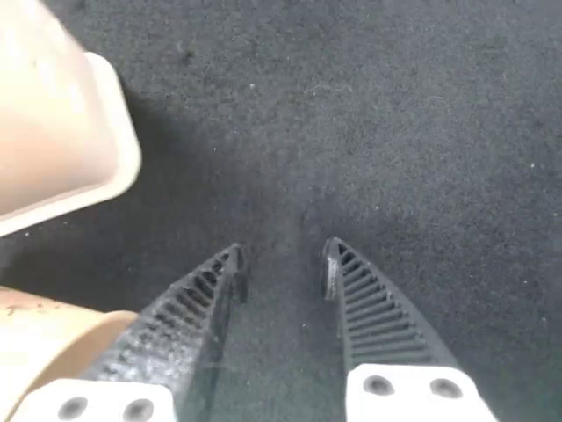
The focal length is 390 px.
**Any idea how far the spot at column 232, row 166 is from the spot at column 222, row 379? [centimetres] Leave out the unit.**
8.6

**Any idea how far the spot at column 493, row 272 is from the spot at column 323, row 23? [centimetres] Leave out the unit.**
13.0

**Any idea how far the spot at column 459, row 211 is from the spot at column 385, row 186? [centimetres] Leave out the unit.**
3.0

